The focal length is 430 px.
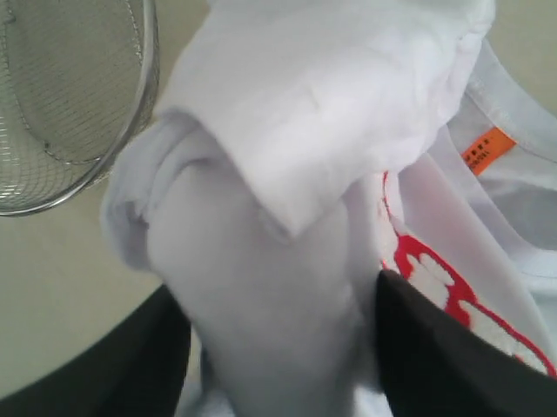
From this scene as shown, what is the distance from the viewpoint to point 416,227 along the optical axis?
0.827 ft

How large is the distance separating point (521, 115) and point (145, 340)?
24.3cm

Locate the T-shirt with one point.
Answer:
(305, 114)

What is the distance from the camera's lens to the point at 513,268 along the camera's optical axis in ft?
0.767

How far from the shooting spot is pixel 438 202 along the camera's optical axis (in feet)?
0.825

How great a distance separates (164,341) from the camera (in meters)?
0.098

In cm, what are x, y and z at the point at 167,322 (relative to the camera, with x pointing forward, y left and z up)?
(9.8, 2.5, -3.0)

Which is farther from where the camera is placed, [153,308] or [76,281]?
[76,281]

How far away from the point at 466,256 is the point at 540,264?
3.7cm

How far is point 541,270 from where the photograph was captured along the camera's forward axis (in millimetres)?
232

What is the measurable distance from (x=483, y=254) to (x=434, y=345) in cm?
16.5

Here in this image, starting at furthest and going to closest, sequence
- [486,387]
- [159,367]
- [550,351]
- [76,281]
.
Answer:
[76,281] > [550,351] > [159,367] > [486,387]

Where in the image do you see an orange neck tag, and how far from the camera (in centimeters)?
(487, 150), 24.8 centimeters

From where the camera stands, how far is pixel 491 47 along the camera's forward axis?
0.855 ft

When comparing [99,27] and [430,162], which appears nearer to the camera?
[430,162]

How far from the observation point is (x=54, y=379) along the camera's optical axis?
7.2cm

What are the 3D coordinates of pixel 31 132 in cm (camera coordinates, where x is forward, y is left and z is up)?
(35.8, 20.3, 4.8)

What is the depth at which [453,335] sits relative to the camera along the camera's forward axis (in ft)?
0.292

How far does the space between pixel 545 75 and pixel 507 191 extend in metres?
0.071
